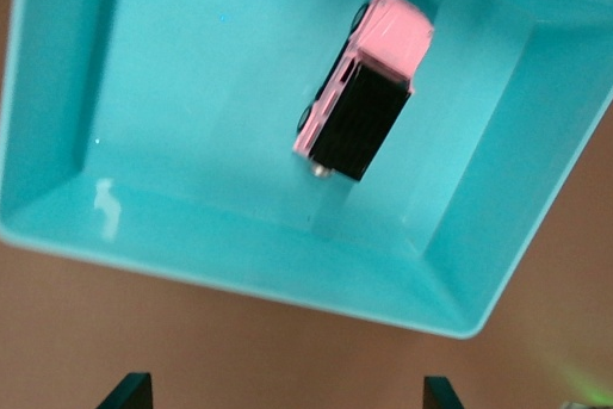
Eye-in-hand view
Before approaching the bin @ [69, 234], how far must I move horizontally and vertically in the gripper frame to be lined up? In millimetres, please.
138 millimetres to the left, then 36 millimetres up
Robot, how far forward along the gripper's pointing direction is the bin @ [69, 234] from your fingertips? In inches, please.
4.5 inches
